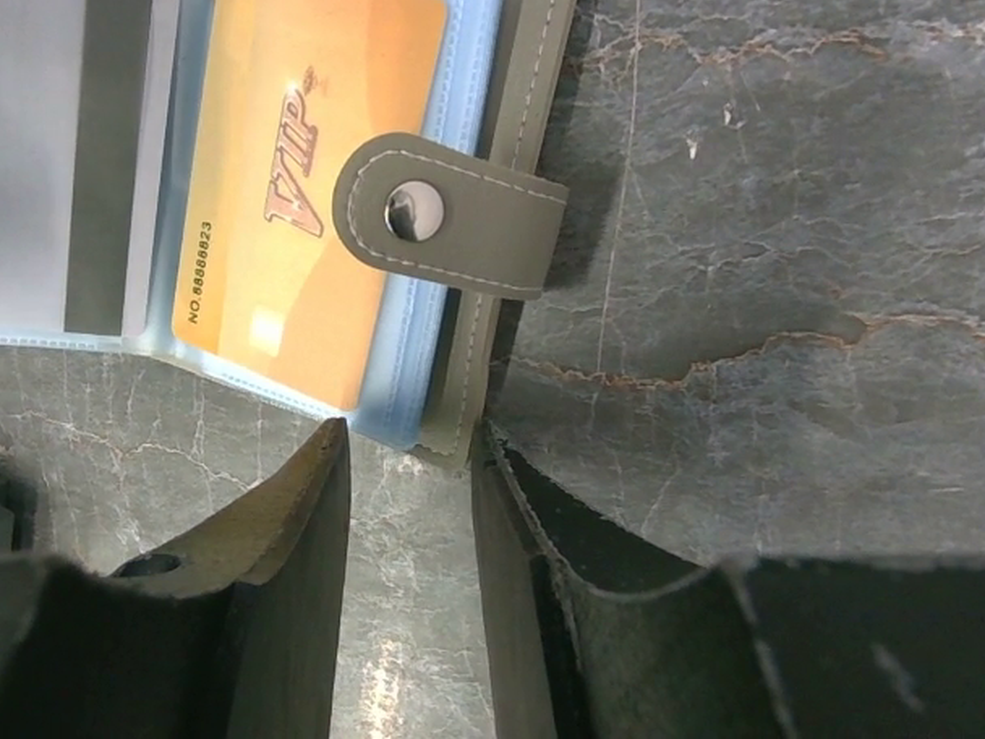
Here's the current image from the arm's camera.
Can you confirm the jaws are lined up with the orange card at (323, 57) to within 30 mm?
=> No.
